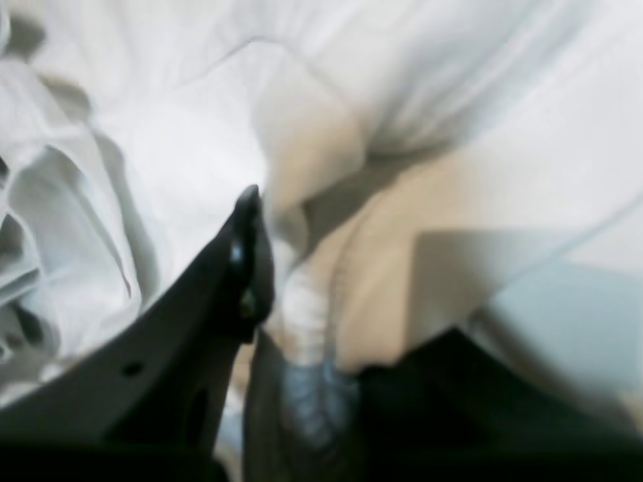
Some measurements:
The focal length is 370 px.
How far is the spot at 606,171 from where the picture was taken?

About 99 mm

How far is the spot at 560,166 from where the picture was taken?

About 102 mm

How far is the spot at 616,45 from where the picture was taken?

About 94 mm

